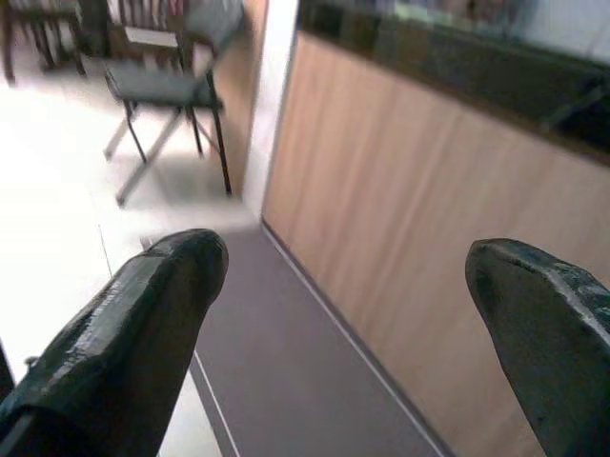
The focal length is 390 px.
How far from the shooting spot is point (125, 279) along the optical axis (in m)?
0.069

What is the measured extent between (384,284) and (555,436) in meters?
0.987

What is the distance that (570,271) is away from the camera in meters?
0.074

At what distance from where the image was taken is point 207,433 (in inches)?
33.39

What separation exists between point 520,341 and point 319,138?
111.3cm

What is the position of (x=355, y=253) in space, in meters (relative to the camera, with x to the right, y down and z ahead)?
(0.143, 0.085, 1.113)

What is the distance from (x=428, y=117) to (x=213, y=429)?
84.8 centimetres

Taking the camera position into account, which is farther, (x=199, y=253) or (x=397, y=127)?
(x=397, y=127)

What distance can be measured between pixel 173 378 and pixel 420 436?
105.1 centimetres

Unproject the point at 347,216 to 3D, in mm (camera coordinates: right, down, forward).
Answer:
(121, -22, 1115)

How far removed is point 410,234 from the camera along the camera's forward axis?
941mm

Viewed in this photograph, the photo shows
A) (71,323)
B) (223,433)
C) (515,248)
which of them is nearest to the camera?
(71,323)

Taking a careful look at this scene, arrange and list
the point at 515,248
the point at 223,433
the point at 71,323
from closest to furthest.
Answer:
the point at 71,323, the point at 515,248, the point at 223,433

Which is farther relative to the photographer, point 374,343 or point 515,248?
point 374,343

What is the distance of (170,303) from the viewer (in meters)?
0.073

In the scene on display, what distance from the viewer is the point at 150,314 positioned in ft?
0.215

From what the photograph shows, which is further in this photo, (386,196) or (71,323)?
(386,196)

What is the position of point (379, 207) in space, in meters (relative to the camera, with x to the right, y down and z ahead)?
(0.194, -0.044, 1.007)

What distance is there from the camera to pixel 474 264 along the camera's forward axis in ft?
0.333

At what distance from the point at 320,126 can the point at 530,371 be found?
1.114 metres

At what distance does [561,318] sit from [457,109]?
33.08 inches

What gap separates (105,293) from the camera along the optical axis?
66mm

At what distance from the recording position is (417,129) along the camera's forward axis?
0.887m
